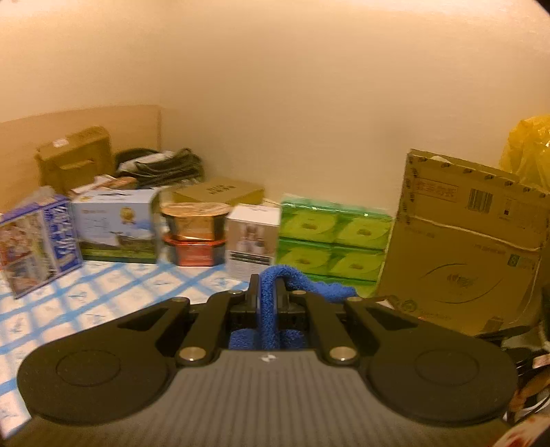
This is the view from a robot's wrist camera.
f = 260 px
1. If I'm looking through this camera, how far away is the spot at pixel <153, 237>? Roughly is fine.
The depth is 70 cm.
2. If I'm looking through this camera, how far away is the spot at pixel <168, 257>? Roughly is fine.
The depth is 76 cm.
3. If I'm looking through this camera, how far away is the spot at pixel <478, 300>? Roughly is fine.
The depth is 43 cm.
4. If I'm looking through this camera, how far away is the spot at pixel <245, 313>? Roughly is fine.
The depth is 10 cm.
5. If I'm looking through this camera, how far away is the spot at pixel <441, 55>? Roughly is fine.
The depth is 68 cm.
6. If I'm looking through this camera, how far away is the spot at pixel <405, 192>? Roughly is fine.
The depth is 48 cm.
